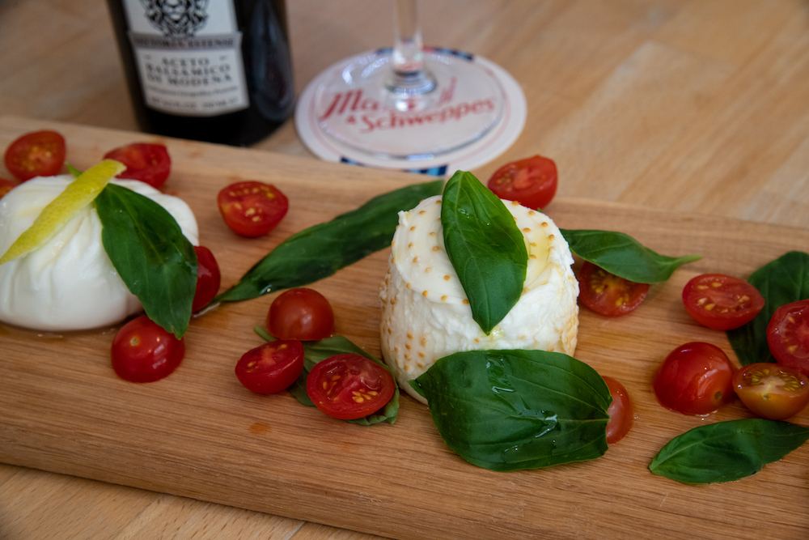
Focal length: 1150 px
camera range to the round coaster at (428, 163) (m) = 0.500
foreground pick, the glass base at (412, 109) vs the green basil leaf at (329, 244) = green basil leaf
object length the green basil leaf at (329, 244) (m) = 0.096
the cherry tomato at (349, 386) est. width (m) = 0.028
range to the cherry tomato at (349, 386) (m) = 0.365
the glass base at (412, 109) real-world length (m) = 0.087
